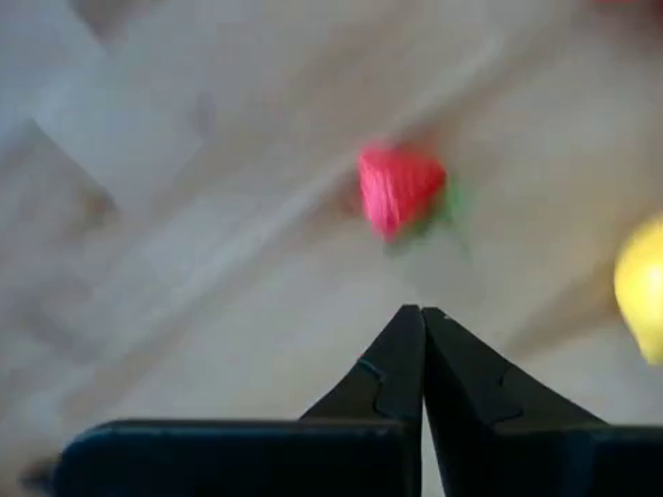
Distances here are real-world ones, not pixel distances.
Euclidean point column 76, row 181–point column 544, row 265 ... 7.4 inches
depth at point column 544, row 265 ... 7.0 inches
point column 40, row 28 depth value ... 6.4 inches
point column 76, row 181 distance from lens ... 7.1 inches
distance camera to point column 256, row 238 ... 7.2 inches
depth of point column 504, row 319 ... 7.4 inches
